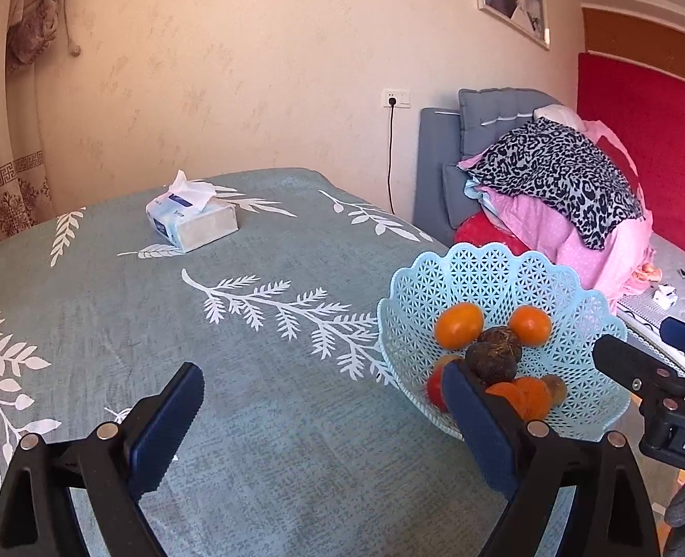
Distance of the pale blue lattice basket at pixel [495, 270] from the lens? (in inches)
11 inches.

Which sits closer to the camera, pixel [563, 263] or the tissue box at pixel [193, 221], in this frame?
The tissue box at pixel [193, 221].

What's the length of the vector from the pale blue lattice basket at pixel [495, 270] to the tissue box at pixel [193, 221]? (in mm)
359 millimetres.

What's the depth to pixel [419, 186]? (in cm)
164 centimetres.

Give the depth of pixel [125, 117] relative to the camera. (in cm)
82 centimetres.

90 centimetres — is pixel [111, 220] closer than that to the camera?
Yes.

